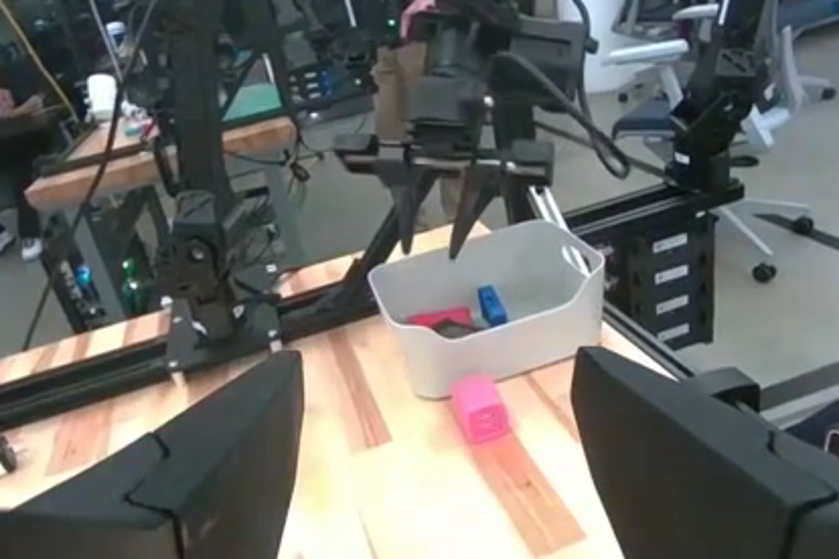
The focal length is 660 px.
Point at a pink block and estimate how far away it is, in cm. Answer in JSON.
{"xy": [475, 397], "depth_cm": 52.3}
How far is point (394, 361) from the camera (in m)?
0.661
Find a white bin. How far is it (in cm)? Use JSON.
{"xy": [519, 260], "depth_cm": 69.3}
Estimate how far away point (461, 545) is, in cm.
43.6
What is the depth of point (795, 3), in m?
3.875
